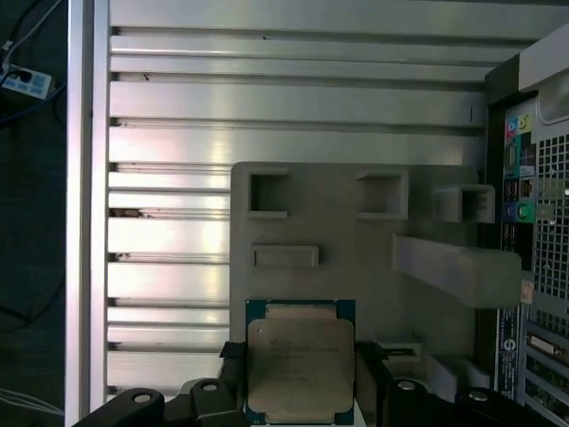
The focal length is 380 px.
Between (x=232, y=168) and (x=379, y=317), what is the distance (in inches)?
7.18

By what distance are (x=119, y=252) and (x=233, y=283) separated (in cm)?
10.5

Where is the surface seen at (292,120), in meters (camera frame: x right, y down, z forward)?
(0.007, -0.082, 0.328)

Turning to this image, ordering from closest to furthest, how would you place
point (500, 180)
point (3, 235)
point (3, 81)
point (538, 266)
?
point (538, 266) < point (500, 180) < point (3, 81) < point (3, 235)

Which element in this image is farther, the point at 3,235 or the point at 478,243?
the point at 3,235

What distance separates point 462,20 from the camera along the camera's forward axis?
1.086 ft

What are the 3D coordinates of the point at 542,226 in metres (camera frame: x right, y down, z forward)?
(0.188, 0.009, 0.273)

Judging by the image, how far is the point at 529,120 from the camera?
0.944ft

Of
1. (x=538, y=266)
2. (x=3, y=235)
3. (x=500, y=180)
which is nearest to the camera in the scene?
(x=538, y=266)

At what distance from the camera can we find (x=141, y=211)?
328 mm

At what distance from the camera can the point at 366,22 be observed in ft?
1.079

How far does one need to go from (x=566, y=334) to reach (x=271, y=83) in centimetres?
29.0

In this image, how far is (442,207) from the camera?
12.29 inches

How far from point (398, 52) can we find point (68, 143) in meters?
0.300

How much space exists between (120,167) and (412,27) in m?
0.286

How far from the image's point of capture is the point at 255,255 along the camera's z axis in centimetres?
31.2

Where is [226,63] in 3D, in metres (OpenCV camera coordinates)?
(-0.051, -0.131, 0.326)

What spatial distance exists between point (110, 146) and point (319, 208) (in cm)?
18.9

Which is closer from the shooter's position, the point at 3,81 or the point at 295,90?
the point at 295,90

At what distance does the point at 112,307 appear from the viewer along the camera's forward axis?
1.072ft

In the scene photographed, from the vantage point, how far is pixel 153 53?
32.5cm

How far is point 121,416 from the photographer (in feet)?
0.294

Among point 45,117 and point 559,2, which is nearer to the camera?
point 559,2
